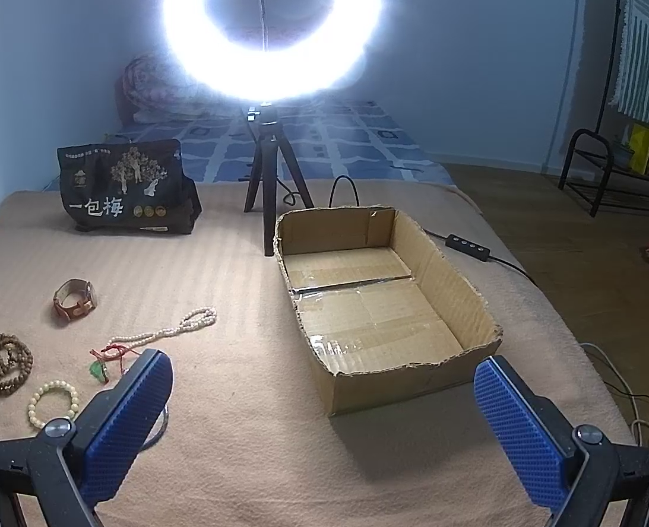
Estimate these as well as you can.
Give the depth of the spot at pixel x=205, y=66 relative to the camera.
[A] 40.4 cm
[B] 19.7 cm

[A] 40.4 cm

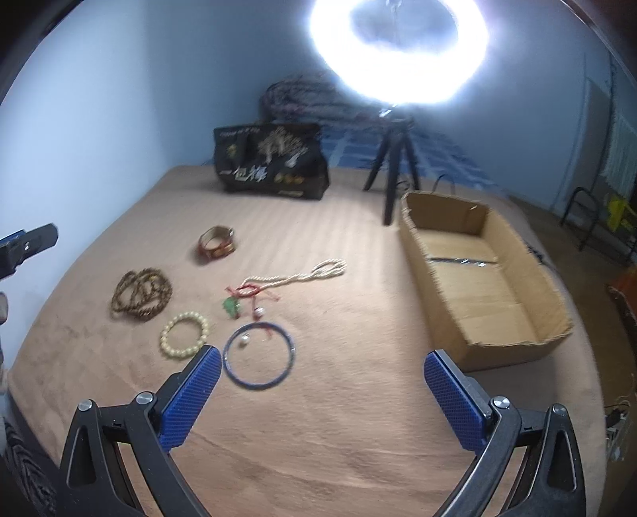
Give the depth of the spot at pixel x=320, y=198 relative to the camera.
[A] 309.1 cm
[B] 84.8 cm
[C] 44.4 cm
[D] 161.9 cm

[C] 44.4 cm

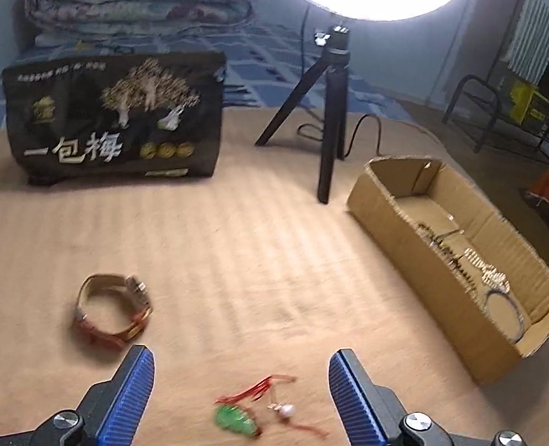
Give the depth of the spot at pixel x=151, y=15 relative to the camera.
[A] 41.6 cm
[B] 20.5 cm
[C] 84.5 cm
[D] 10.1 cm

[C] 84.5 cm

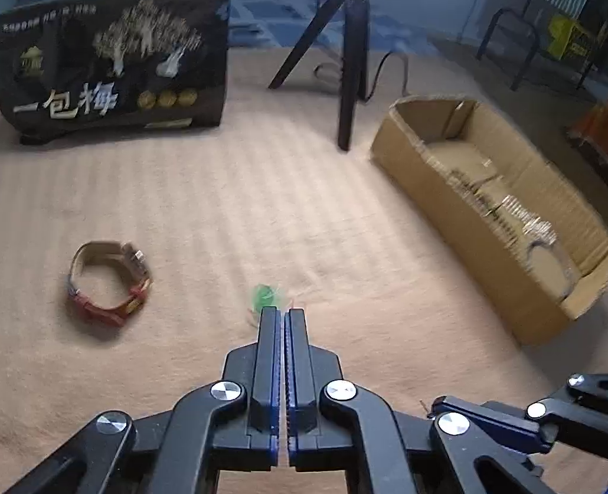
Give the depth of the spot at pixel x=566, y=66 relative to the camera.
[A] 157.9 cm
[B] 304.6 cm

[A] 157.9 cm

